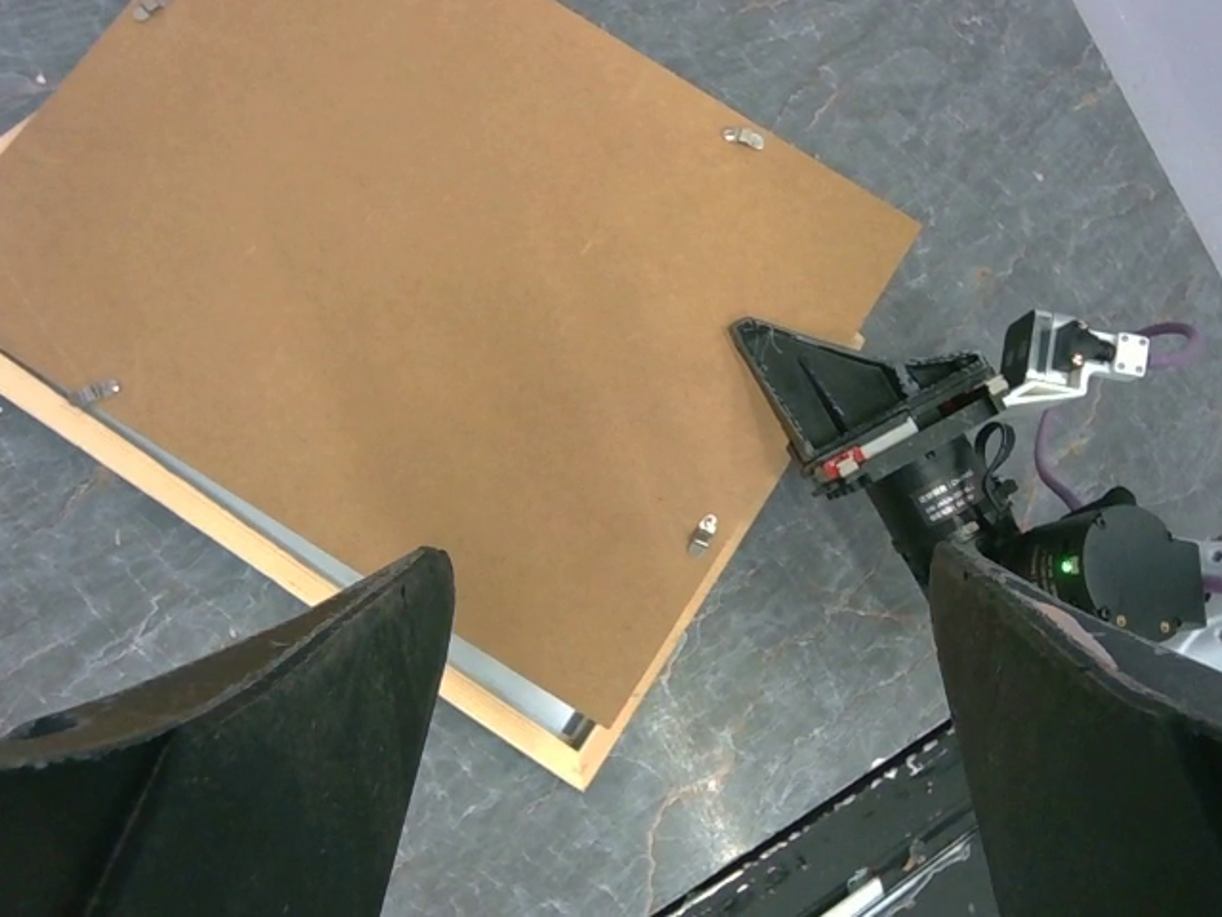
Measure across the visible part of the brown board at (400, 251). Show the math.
Physical size: about 43.6 cm
Endpoints: (88, 57), (771, 481)
Size in pixels = sqrt((771 - 88)^2 + (481 - 57)^2) = 804 px
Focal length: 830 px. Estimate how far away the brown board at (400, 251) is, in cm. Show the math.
Distance from the camera = focal length * physical size / size in pixels = 830 * 43.6 / 804 = 45.0 cm
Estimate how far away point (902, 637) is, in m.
0.537
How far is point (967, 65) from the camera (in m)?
0.686
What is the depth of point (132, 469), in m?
0.402
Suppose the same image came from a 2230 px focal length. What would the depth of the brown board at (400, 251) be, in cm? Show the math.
Distance from the camera = focal length * physical size / size in pixels = 2230 * 43.6 / 804 = 120.9 cm
